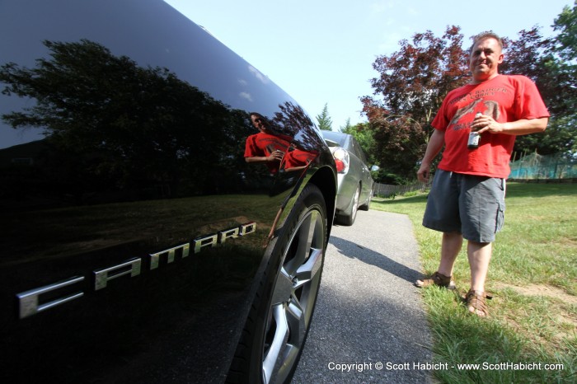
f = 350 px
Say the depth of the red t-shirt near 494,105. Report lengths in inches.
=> 87.9 inches
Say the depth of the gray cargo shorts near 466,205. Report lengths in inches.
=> 89.7 inches
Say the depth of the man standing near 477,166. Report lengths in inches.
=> 87.9 inches
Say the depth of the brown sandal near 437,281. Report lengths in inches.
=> 102.8 inches
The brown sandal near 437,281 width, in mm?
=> 97 millimetres
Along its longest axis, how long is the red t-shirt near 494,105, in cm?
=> 78.5 centimetres
